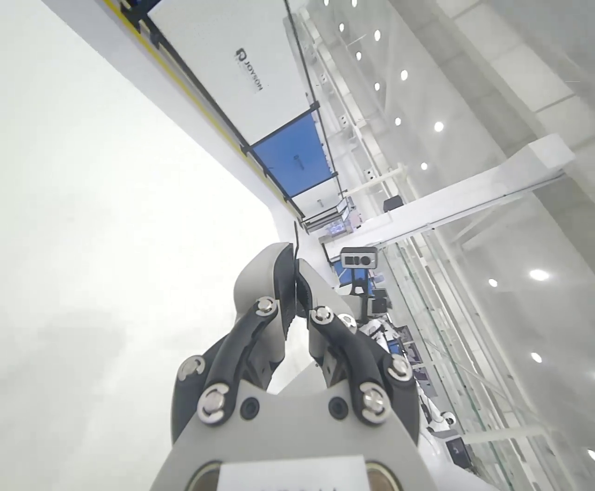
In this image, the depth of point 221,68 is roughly 1.68 m.
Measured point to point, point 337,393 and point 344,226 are 4.46 m apart.
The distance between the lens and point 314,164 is 2.89 m.
